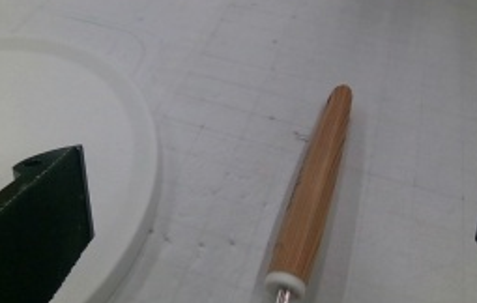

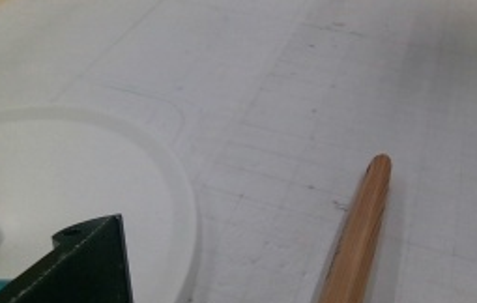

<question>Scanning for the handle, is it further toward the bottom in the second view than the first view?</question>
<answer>Yes.</answer>
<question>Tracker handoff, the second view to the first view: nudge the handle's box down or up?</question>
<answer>Up.</answer>
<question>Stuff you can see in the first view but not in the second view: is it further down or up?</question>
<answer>Down.</answer>
